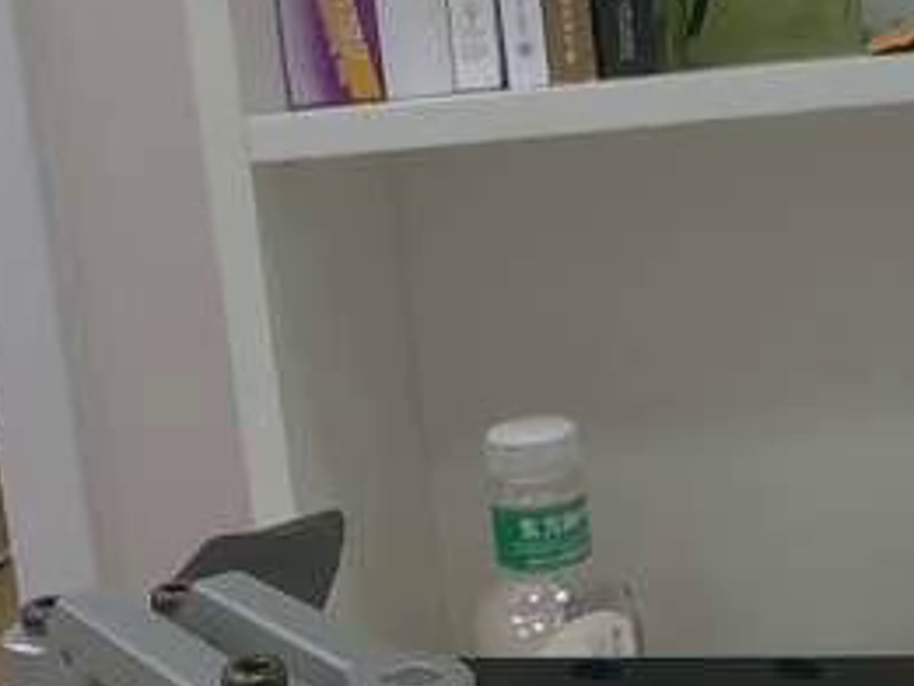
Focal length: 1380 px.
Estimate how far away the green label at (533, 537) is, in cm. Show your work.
True size: about 4.0 cm
Edge pixels: (493, 541), (588, 532)
Size in pixels = sqrt((588 - 493)^2 + (541 - 532)^2) = 95 px
Depth = focal length * true size / size in pixels = 1380 * 4.0 / 95 = 58.1 cm
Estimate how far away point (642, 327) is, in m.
0.78
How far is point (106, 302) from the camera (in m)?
0.82
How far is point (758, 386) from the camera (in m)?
0.78
